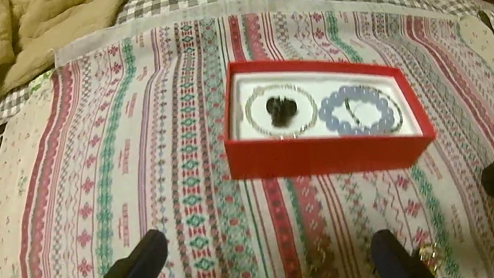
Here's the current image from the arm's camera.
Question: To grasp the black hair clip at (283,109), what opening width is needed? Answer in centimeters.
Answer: about 2.4 cm

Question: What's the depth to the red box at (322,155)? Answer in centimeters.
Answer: about 19.4 cm

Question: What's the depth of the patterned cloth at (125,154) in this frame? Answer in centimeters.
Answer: about 22.5 cm

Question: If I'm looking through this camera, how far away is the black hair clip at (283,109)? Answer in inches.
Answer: about 7.9 in

